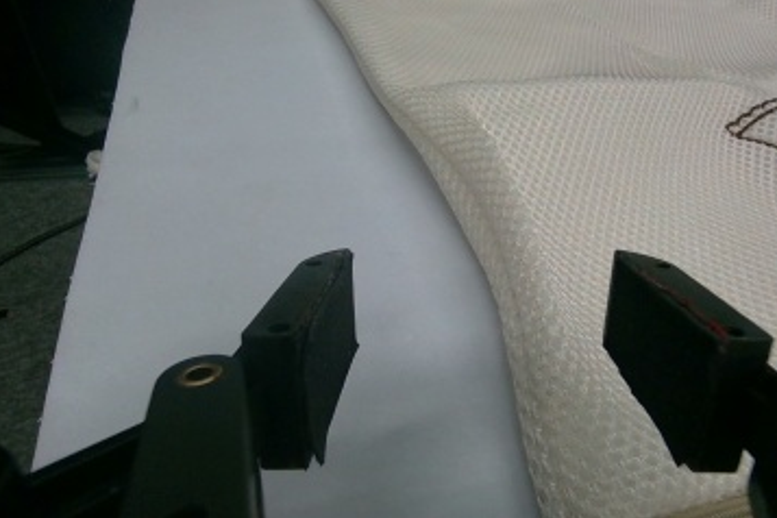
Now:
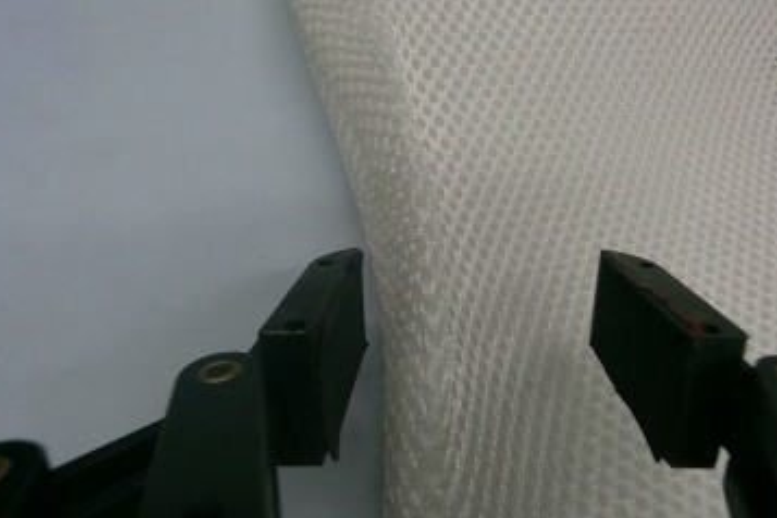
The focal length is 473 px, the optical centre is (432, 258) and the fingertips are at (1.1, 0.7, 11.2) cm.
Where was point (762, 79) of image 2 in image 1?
[717, 143]
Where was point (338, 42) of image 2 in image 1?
[435, 114]
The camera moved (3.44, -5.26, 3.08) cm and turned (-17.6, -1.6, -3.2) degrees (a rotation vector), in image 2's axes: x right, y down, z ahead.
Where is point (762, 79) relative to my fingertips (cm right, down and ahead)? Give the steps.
Same point in image 1: (717, 143)
Lens distortion: small
Without the rotation = (717, 143) rotated by (17.6, 1.6, 3.2) degrees = (786, -13)
Shift in y = -13 - 79 = -92 px
Pixels from centre = -13 - 258 = -271 px
Depth = (focal length * move down - pixels from centre * move ahead) / shift = (473 * (-5.26) - (-271) * 3.08) / (-92) = (-2487.98 - (-834.68)) / (-92) = -1653.3 / (-92) = 18.0 cm
Right of the camera ~ 12.7 cm
Down from the camera ~ -6.9 cm
Offset = (right, down, depth) - fingertips = (12.7, -6.9, 18.0) - (1.1, 0.7, 11.2) = (11.6, -7.6, 6.8) cm
Is that point where the fingertips would close? no
